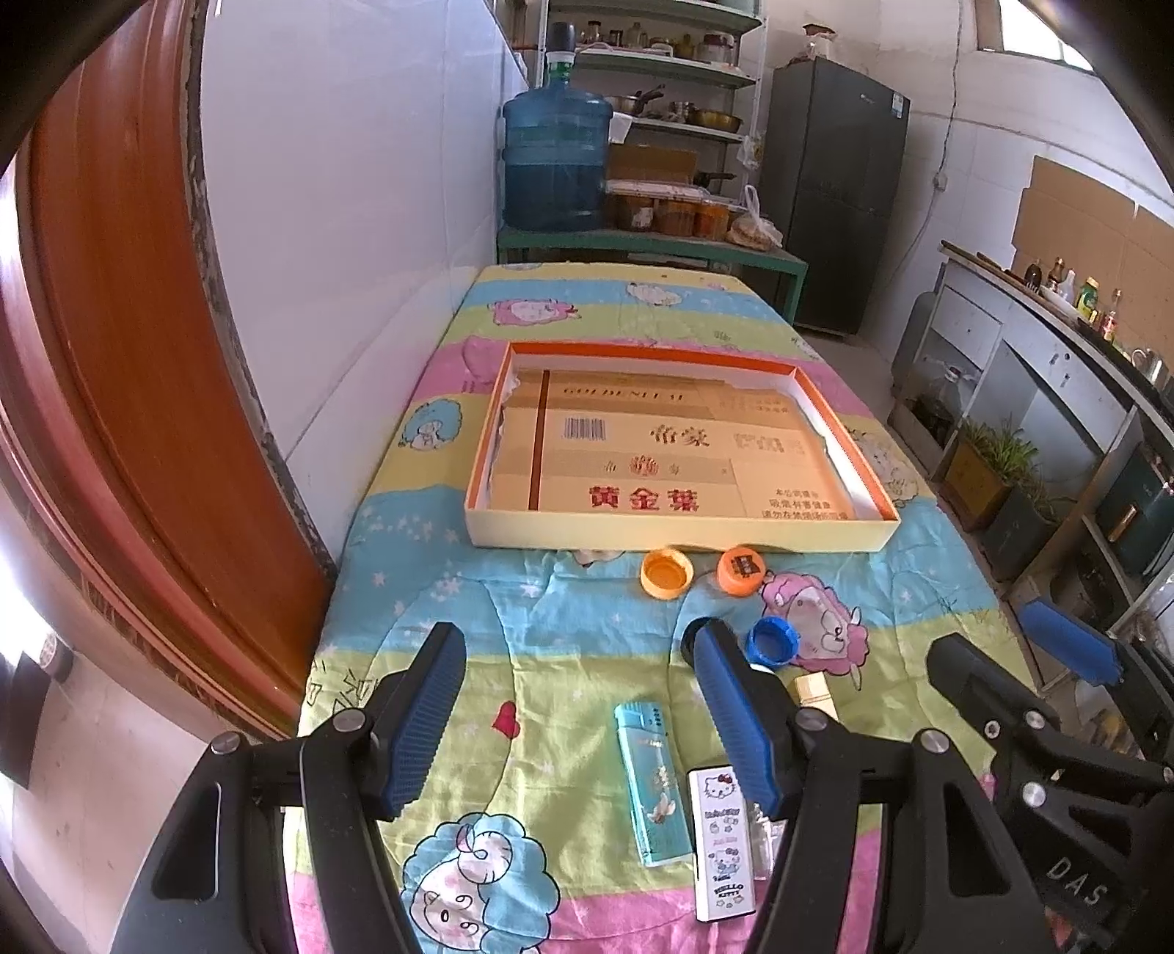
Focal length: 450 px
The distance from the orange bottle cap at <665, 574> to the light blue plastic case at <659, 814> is 14.1cm.
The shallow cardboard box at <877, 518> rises 3.0cm from the work surface.
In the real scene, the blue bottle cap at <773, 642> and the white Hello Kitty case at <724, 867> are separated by 13.0cm, point to point.
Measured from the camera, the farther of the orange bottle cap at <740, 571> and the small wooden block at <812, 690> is the orange bottle cap.
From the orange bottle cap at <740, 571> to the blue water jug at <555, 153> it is 106.8cm.
